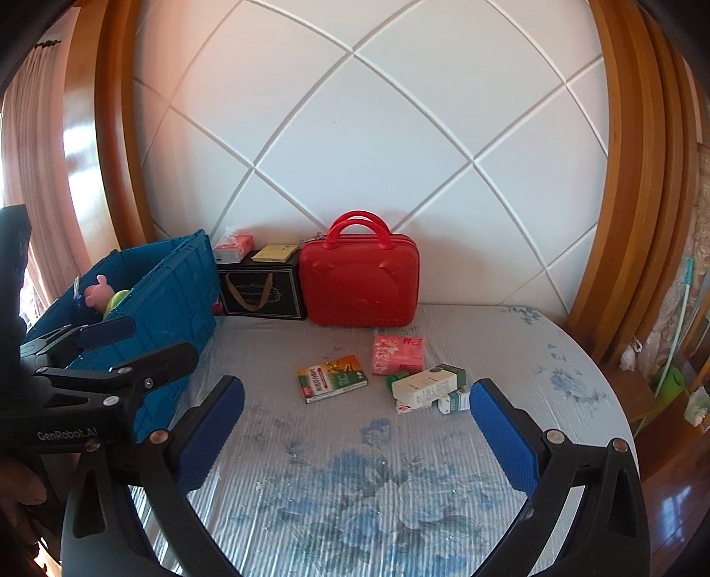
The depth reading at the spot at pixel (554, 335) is 65.6 cm.
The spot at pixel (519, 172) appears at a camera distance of 58.3 cm.
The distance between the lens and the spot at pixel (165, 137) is 61.0 cm.
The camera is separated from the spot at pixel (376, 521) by 33.3 cm.
